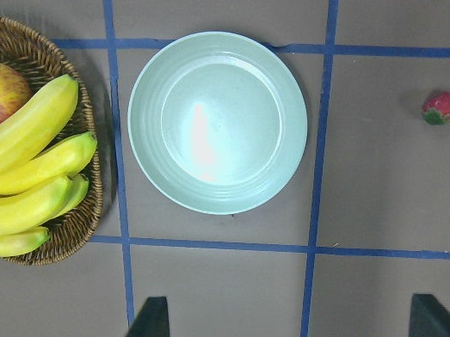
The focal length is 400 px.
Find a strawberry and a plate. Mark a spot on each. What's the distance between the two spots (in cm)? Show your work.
Strawberry: pixel (437, 109), depth ≈ 41.9 cm
Plate: pixel (217, 119), depth ≈ 45.4 cm
Offset in the image plane ≈ 23.3 cm
Depth offset = 45.4 - 41.9 = 3.5 cm
Straight-line distance = √(offset in the image plane² + depth offset²) = √(23.3² + 3.5²) = 23.6 cm
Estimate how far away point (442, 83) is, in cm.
43.8
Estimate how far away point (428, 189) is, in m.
0.475
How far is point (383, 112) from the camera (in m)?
0.450
